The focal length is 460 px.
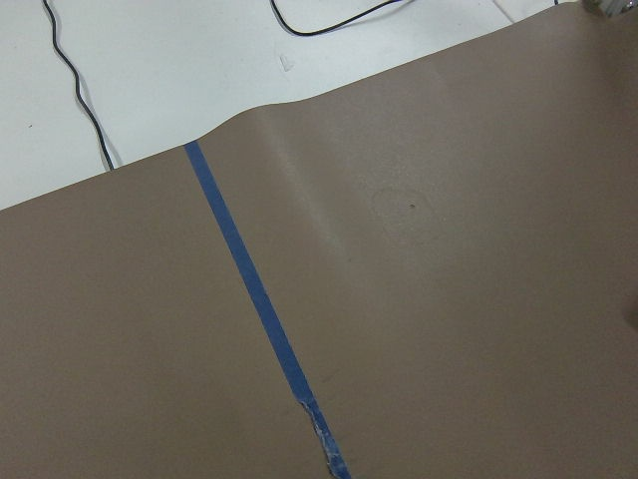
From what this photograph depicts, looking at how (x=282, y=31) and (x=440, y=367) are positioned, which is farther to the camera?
(x=282, y=31)

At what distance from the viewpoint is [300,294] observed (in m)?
0.294

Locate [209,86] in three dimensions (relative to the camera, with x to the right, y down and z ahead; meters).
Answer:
(-0.117, -0.167, 0.497)

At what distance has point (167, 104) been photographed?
19.11 inches

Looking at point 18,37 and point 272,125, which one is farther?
point 18,37

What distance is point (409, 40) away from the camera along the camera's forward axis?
0.532 meters

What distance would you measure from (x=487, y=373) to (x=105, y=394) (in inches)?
8.84

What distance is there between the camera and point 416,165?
33.7 cm

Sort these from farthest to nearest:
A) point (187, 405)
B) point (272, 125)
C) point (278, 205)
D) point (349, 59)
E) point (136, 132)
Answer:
point (349, 59) > point (136, 132) > point (272, 125) > point (278, 205) > point (187, 405)

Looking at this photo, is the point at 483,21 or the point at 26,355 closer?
the point at 26,355

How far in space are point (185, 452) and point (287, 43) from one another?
437 millimetres

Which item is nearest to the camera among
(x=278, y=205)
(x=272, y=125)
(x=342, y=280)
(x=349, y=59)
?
(x=342, y=280)

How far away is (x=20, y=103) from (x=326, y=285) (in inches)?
15.98

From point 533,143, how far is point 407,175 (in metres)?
0.102

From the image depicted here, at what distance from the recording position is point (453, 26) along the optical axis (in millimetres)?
543

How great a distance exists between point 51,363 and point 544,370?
294 mm

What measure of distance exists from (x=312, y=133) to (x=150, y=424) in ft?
0.730

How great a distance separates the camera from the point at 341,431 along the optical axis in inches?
10.27

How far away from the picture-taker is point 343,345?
28.1 cm

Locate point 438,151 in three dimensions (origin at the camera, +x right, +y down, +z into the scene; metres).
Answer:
(0.088, -0.067, 0.343)

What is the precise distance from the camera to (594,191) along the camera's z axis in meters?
0.330

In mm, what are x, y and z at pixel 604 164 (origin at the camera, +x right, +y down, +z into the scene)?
(210, -57, 340)

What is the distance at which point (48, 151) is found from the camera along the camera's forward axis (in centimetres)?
45.7
